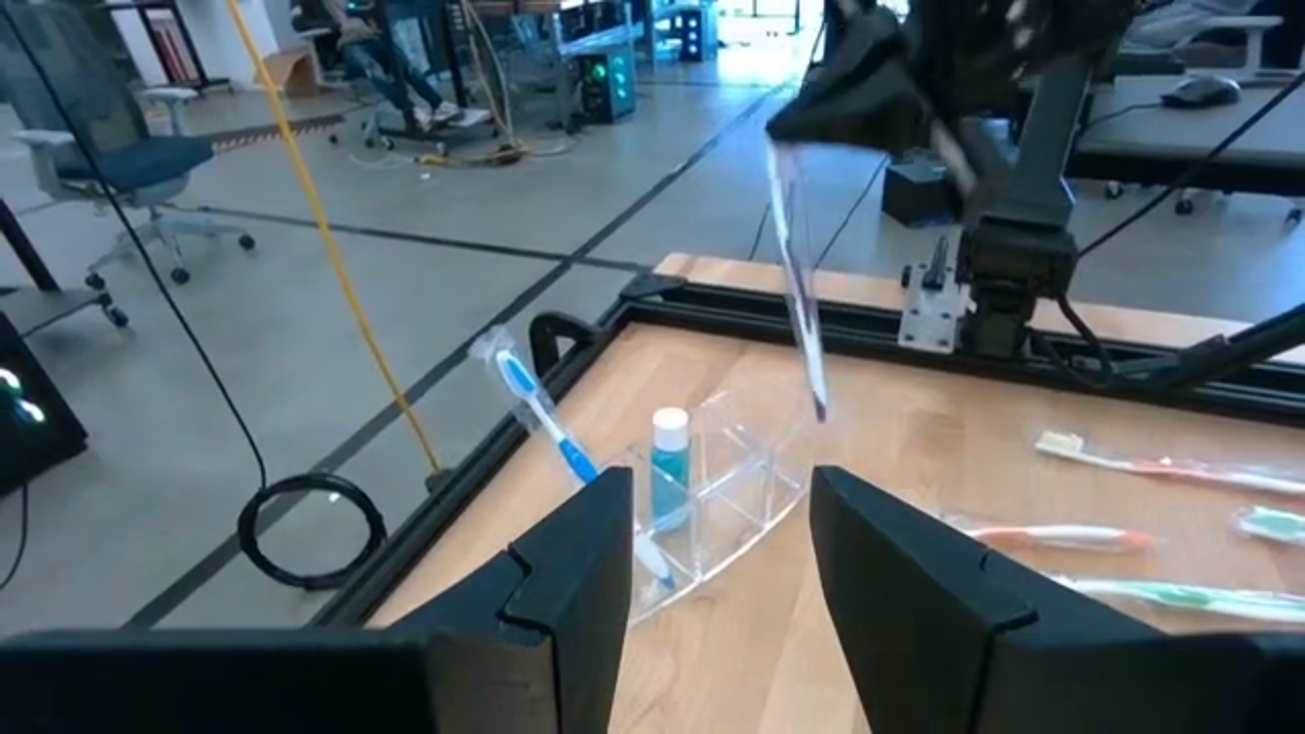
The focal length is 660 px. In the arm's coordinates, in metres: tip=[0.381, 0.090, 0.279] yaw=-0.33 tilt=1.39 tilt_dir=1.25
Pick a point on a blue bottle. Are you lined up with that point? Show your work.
Blue bottle: at (667, 476)
Going straight down, the gripper lands: below the image
Gap right in the image ≈ -0.015 m
Gap up in the image ≈ 0.262 m
Image right, in the arm's axes = (cos(yaw), sin(yaw)) = (cos(-0.33), sin(-0.33)) = (0.946, -0.324)
Image up, in the arm's axes = (-sin(yaw), cos(yaw)) = (0.324, 0.946)
Move = gap right × image right + gap up × image up = -0.015 × (0.946, -0.324) + 0.262 × (0.324, 0.946) = (0.071, 0.253) m
Goal = tip + move = (0.381, 0.090) + (0.071, 0.253) = (0.452, 0.343) m
Distance to move = √(0.071² + 0.253²) = 0.263 m
Lined up (within 0.02 m)? 0.263 ≥ 0.02, so no
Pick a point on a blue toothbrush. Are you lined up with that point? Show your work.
Blue toothbrush: at (543, 416)
Going straight down, the gripper lands: below the image
Gap right in the image ≈ -0.083 m
Gap up in the image ≈ 0.230 m
Image right, in the arm's axes = (cos(yaw), sin(yaw)) = (cos(-0.33), sin(-0.33)) = (0.946, -0.324)
Image up, in the arm's axes = (-sin(yaw), cos(yaw)) = (0.324, 0.946)
Move = gap right × image right + gap up × image up = -0.083 × (0.946, -0.324) + 0.230 × (0.324, 0.946) = (-0.004, 0.244) m
Goal = tip + move = (0.381, 0.090) + (-0.004, 0.244) = (0.377, 0.334) m
Distance to move = √((-0.004)² + 0.244²) = 0.244 m
Lined up (within 0.02 m)? 0.244 ≥ 0.02, so no
